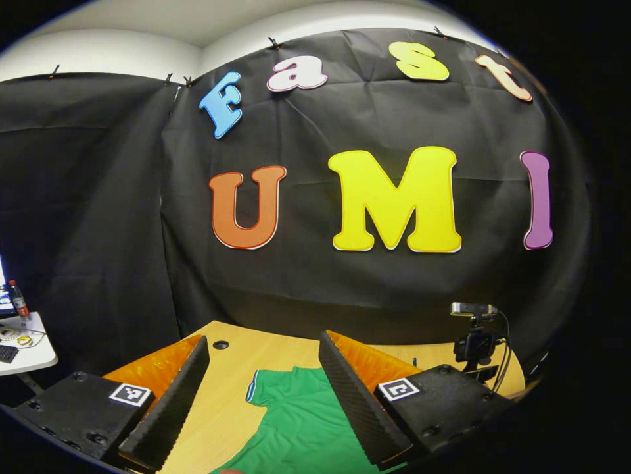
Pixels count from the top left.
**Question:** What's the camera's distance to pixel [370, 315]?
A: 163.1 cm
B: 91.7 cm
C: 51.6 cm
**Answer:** C: 51.6 cm

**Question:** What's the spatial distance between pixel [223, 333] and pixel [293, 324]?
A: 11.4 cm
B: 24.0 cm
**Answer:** B: 24.0 cm

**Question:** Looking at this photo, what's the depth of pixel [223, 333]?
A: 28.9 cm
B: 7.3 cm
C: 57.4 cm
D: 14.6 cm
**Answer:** C: 57.4 cm

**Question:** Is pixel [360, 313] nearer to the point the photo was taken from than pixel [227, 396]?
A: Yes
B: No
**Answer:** B: No

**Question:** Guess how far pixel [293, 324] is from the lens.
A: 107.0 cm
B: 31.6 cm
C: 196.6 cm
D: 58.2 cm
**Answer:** D: 58.2 cm

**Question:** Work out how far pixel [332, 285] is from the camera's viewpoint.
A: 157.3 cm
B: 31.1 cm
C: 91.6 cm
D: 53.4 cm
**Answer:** D: 53.4 cm

